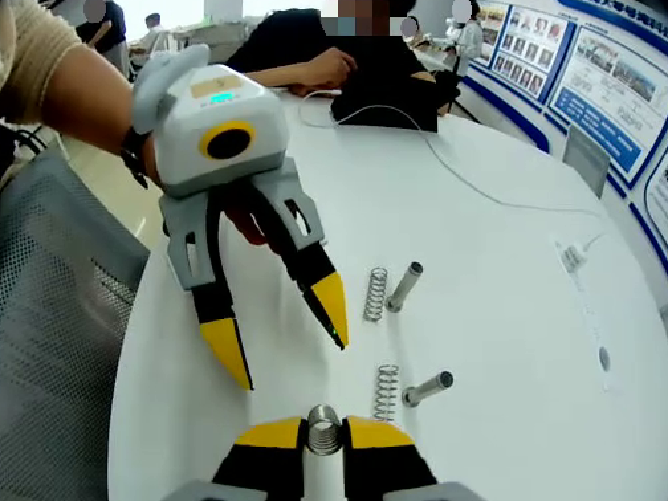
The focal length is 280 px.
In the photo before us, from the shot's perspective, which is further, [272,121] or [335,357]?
[335,357]

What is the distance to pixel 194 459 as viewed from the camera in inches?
5.45

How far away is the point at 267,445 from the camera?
0.069 metres

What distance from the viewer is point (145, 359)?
18.0cm

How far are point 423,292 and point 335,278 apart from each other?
128 millimetres

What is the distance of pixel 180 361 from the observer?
0.610 feet

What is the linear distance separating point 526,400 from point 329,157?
1.309 feet

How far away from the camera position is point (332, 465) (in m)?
0.153

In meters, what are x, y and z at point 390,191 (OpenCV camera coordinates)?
(0.075, -0.080, 0.364)

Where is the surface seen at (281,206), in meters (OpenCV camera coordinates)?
(-0.032, -0.028, 0.171)

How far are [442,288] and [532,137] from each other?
2.825 m

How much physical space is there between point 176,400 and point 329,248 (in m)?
0.199

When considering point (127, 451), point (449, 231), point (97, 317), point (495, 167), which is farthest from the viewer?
point (495, 167)

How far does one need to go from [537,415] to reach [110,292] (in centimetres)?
45.6

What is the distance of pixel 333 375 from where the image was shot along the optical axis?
0.654 feet

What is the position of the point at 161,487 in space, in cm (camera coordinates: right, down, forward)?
(-12.5, 16.5, 11.6)

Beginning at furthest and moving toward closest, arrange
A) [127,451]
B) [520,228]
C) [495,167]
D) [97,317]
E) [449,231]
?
1. [495,167]
2. [520,228]
3. [449,231]
4. [97,317]
5. [127,451]

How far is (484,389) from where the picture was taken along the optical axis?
0.205 metres

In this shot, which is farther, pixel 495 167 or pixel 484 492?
pixel 495 167

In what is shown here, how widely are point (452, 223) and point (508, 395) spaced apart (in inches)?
8.73

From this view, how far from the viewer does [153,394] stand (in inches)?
6.44

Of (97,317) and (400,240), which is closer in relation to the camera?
(97,317)

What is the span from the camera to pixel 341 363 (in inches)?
8.14
